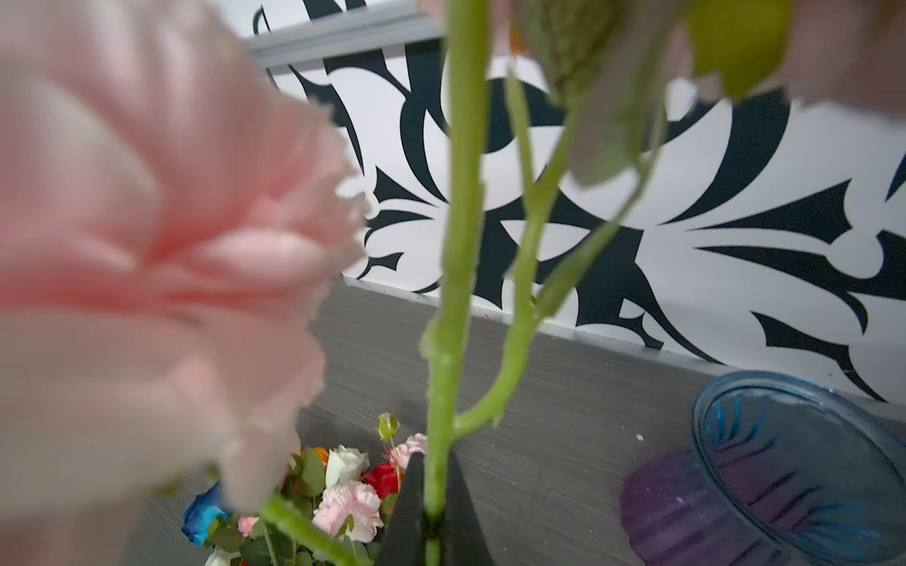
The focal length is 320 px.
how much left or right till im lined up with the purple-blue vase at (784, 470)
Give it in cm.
Approximately 21.3 centimeters to the right.

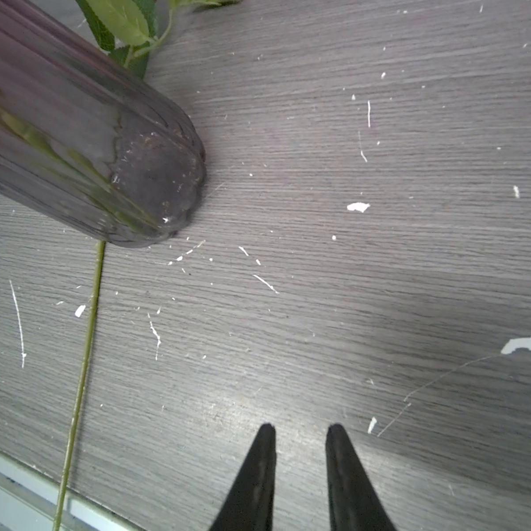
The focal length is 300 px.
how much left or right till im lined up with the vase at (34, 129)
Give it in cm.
Approximately 13.1 centimeters to the left.

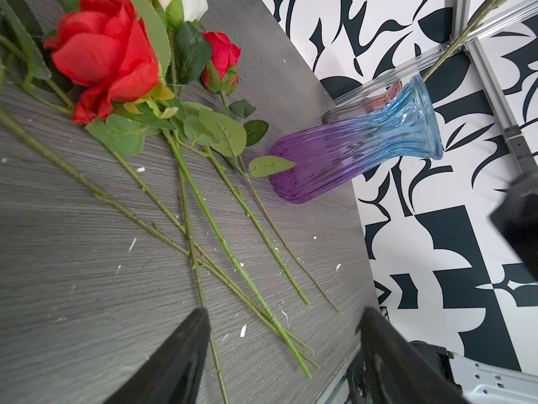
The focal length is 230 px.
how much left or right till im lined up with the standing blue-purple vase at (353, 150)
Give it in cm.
Approximately 10.0 centimeters to the right.

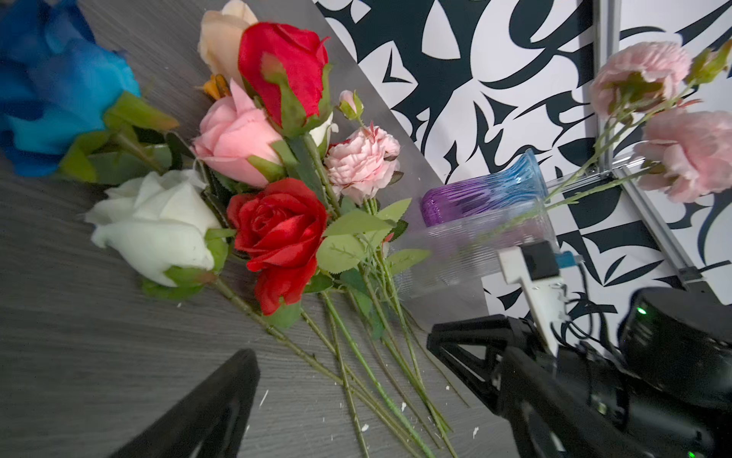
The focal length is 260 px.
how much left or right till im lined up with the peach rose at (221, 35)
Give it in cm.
Approximately 9.7 centimeters to the left.

